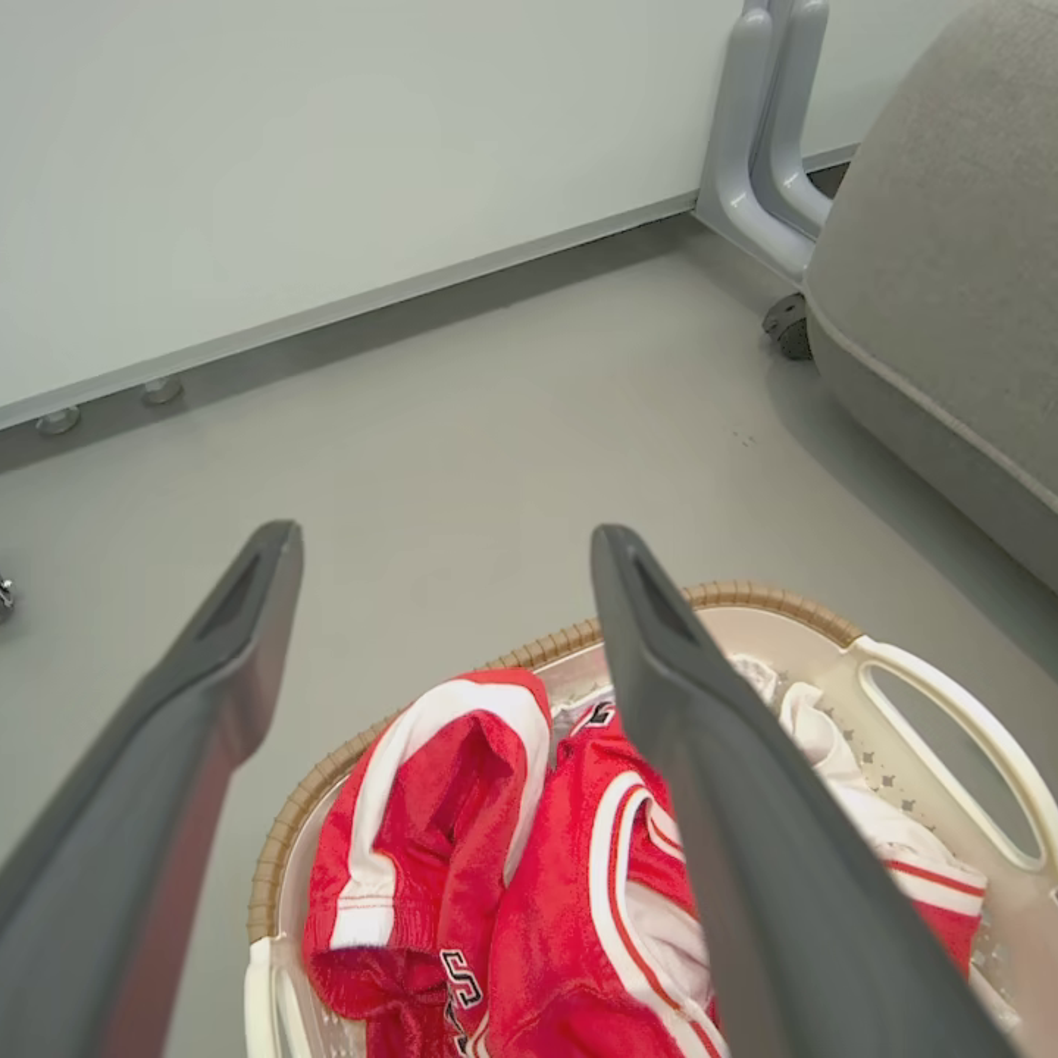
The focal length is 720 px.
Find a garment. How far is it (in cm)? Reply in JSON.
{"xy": [423, 835], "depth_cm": 30.8}
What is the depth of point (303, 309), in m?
0.654
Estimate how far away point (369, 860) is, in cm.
30.6
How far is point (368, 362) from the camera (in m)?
0.733
